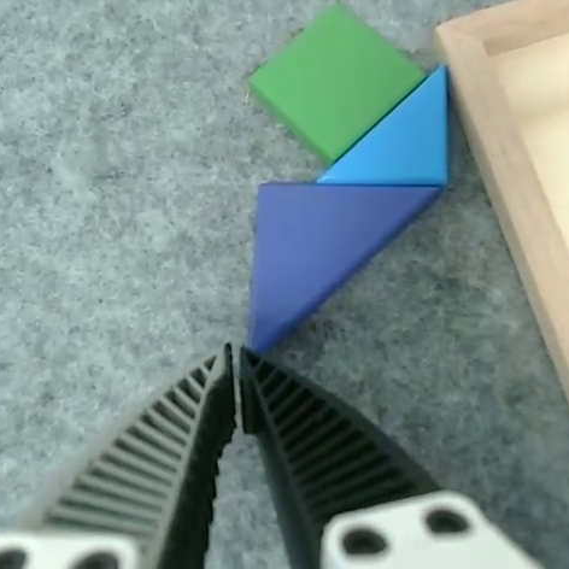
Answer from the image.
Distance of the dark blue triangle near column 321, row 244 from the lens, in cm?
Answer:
Looks like 13.9cm.
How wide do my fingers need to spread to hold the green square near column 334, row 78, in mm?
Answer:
I'd say 36mm.
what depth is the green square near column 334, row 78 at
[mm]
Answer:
149mm.
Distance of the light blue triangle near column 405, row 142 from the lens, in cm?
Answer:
Maybe 14.2cm.
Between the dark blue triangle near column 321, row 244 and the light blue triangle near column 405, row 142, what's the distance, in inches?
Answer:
Estimated: 1.4in.
